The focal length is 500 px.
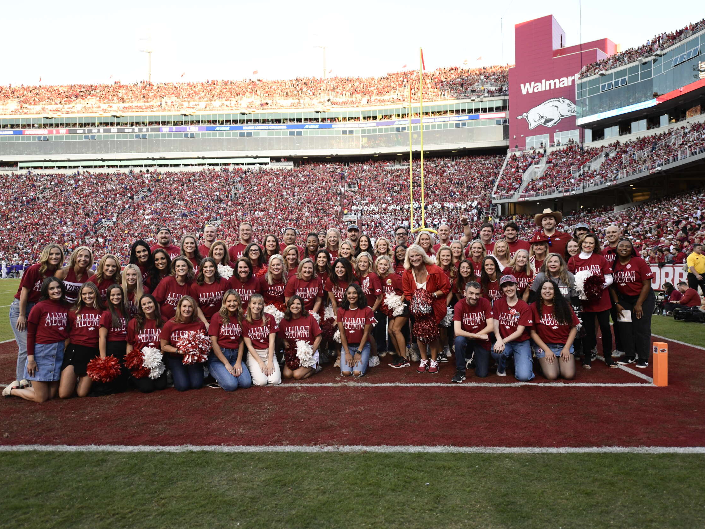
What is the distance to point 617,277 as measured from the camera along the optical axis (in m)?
6.94

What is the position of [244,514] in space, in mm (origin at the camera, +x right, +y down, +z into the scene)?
(-682, 1584, 3151)

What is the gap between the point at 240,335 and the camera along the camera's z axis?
6.23 metres

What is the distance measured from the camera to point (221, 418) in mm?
4955

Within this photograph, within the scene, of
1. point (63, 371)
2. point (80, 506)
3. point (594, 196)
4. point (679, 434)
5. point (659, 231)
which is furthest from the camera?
point (594, 196)

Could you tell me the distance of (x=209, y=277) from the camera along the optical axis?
6.45 meters

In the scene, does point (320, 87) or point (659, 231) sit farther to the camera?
point (320, 87)

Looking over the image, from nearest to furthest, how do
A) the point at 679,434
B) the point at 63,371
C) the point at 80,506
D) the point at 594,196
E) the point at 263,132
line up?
the point at 80,506 → the point at 679,434 → the point at 63,371 → the point at 594,196 → the point at 263,132

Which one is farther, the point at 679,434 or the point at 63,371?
the point at 63,371

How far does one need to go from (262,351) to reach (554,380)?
3659mm

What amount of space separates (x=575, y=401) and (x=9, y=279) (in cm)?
3463

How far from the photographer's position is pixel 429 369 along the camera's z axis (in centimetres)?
682

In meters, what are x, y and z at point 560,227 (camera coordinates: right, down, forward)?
(14.21, -2.52, 34.61)

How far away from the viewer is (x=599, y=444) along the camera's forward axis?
4233mm

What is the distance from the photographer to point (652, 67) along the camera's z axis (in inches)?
1224

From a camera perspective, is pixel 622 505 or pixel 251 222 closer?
pixel 622 505

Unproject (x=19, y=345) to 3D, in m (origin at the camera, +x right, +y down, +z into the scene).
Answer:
(-4.05, 0.99, 5.98)

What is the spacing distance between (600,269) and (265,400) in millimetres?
4710

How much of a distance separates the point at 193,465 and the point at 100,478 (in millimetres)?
665

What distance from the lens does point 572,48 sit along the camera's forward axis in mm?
40167

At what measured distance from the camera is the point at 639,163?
2914 centimetres

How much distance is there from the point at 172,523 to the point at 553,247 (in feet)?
21.3

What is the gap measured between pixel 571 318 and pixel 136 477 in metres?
5.21
